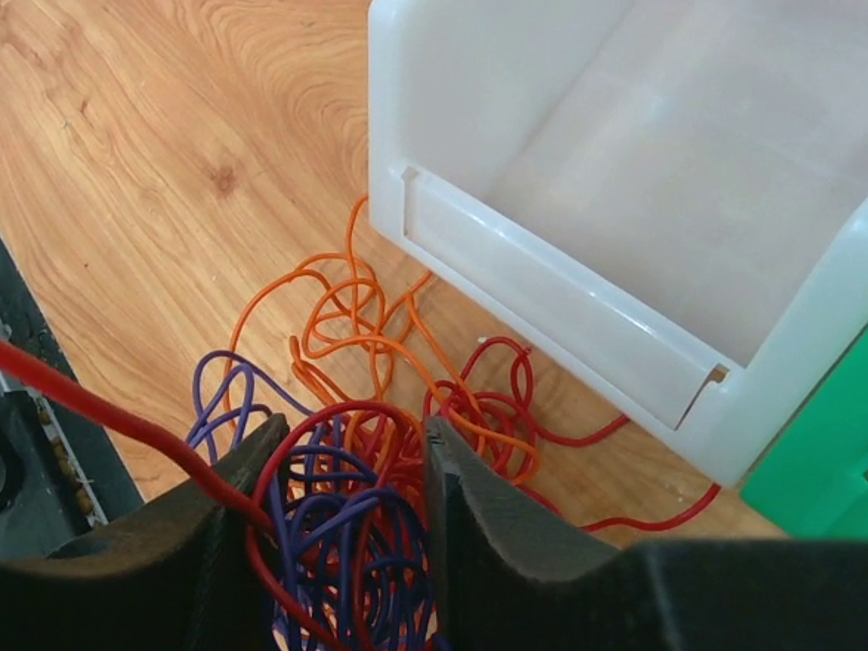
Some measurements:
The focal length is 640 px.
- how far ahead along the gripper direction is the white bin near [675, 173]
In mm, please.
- The white bin near [675, 173]: 76 mm.
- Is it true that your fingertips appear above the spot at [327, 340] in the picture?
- No.
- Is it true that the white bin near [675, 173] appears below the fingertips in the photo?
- No.
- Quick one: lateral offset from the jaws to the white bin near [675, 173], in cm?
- It comes to 9.0 cm right.
